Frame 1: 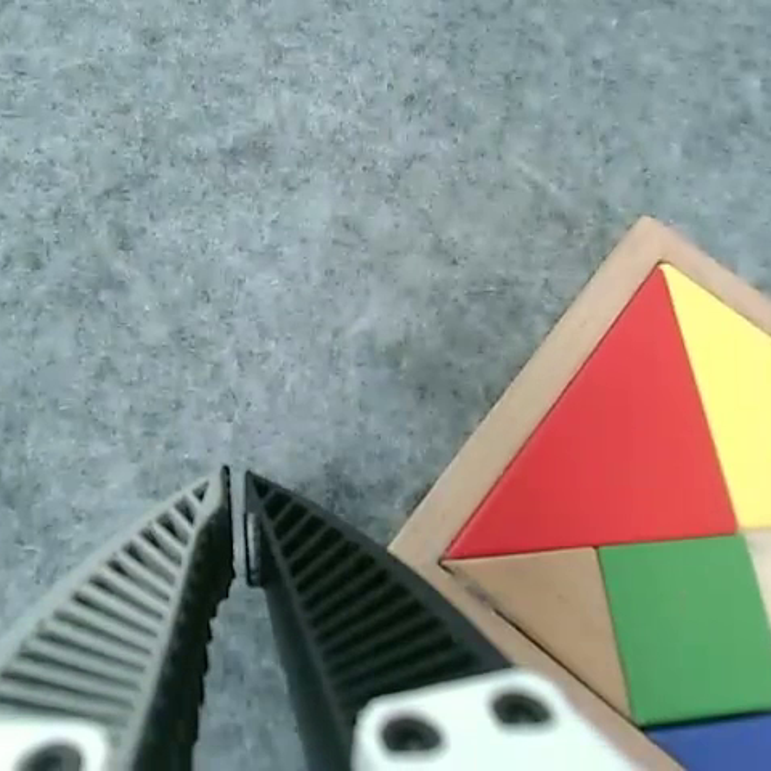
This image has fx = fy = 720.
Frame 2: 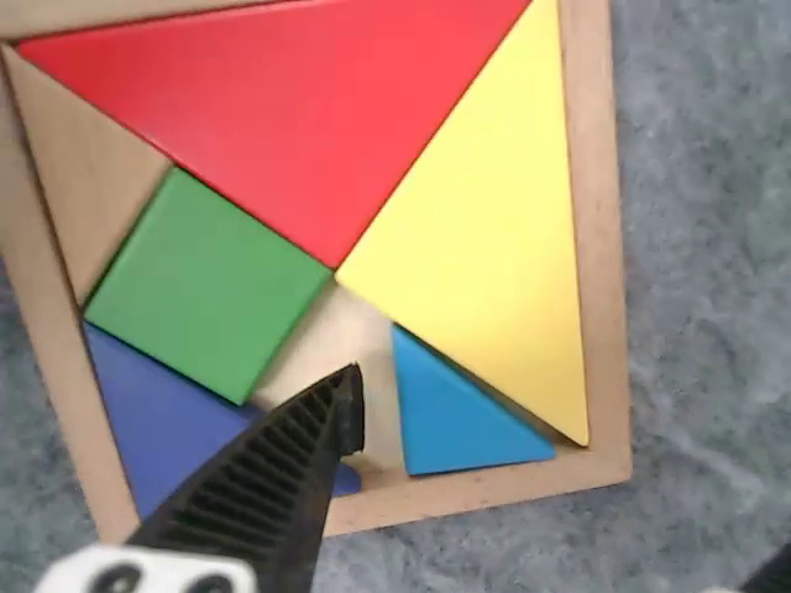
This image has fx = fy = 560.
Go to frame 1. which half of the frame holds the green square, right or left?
Right
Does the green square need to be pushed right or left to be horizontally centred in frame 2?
Right
